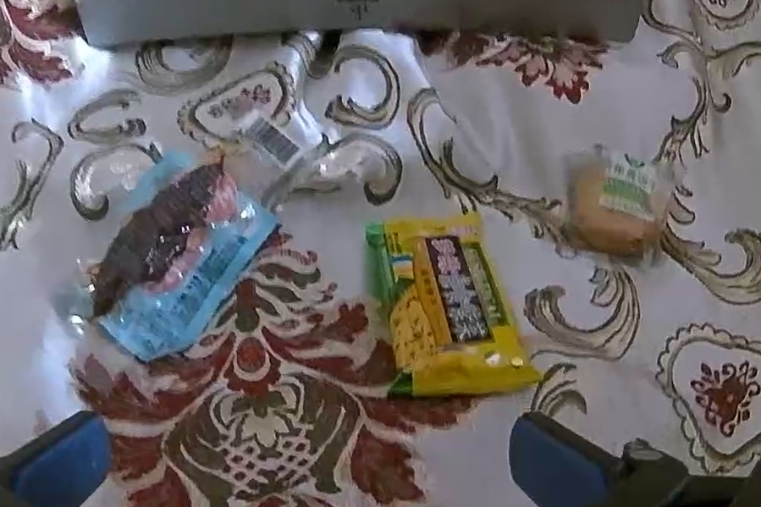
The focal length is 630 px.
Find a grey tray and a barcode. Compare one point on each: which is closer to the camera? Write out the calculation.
Grey tray: pixel (118, 19), depth ≈ 34.2 cm
Barcode: pixel (264, 134), depth ≈ 29.1 cm
Comparison: 29.1 < 34.2
Closer to the camera: barcode
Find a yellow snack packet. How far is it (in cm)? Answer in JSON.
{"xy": [453, 333], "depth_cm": 24.0}
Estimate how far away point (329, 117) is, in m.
0.307
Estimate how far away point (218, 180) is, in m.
0.280
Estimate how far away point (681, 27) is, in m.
0.332
